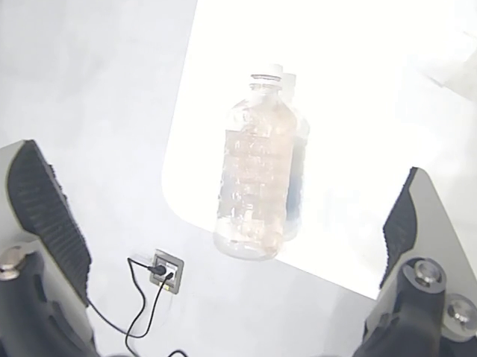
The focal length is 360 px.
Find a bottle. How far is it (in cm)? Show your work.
Position in the image: (260, 124)
Edges: (246, 259), (268, 65)
Apparent size = sqrt((268 - 246)^2 + (259 - 65)^2) = 195 px
Actual size ≈ 18.4 cm
Depth = focal length * actual size / apparent size = 360 * 18.4 / 195 = 34.0 cm
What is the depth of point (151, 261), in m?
1.191
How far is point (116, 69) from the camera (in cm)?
122.9
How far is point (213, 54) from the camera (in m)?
0.392
